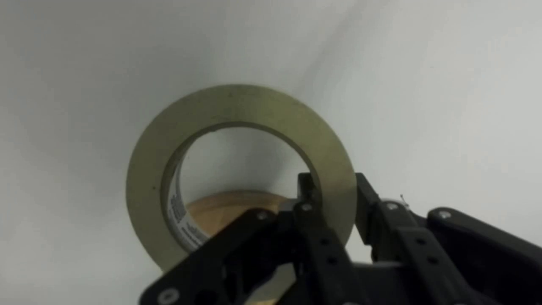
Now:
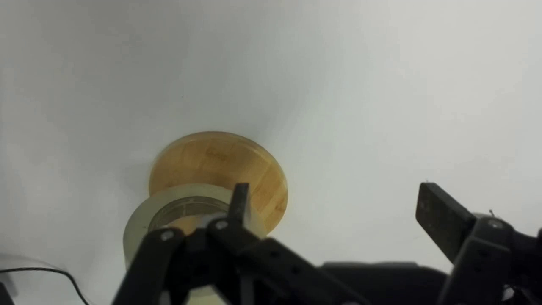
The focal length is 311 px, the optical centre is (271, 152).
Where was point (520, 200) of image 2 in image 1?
out of view
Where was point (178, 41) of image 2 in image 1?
[179, 91]
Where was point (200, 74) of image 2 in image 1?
hidden
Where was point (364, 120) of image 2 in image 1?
[428, 178]
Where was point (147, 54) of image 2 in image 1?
[137, 108]
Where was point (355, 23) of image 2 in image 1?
[429, 60]
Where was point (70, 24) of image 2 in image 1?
[26, 74]
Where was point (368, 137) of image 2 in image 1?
[431, 197]
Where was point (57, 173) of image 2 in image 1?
[34, 246]
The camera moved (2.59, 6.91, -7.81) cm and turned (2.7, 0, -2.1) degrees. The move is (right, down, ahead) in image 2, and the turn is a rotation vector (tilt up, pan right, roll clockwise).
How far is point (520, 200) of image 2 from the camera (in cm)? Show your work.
Match in image 1: out of view, so can't triangulate
Depth by eye ~ 36.1 cm
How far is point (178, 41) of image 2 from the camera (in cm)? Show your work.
Match in image 1: (179, 91)
Lens distortion: small
With the camera's turn undone = (179, 91) rotated by (-2.7, 0, 2.1) degrees = (182, 103)
Parallax in y = 103 - 41 = 62 px
Pixels from centre = 103 - 152 = -49 px
Depth = (focal length * move down - pixels from centre * move ahead) / parallax = (311 * 6.91 - (-49) * (-7.81)) / 62 = (2149.01 - 382.69) / 62 = 1766.32 / 62 = 28.5 cm
